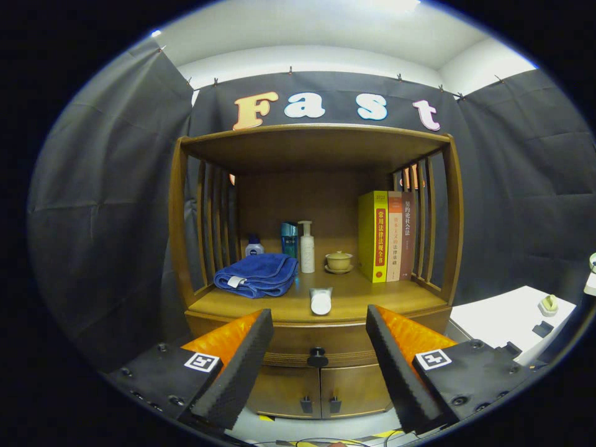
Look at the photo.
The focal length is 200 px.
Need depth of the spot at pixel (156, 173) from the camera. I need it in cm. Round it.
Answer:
Approximately 75 cm.
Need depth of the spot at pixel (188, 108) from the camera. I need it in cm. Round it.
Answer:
Approximately 83 cm.
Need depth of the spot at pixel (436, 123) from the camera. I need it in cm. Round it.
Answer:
Approximately 71 cm.
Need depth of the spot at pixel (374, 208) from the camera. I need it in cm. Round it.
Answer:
Approximately 50 cm.
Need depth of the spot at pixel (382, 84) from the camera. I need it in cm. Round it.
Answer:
Approximately 71 cm.
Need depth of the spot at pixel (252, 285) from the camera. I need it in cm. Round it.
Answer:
Approximately 43 cm.
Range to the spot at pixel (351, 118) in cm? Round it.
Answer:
Approximately 75 cm.
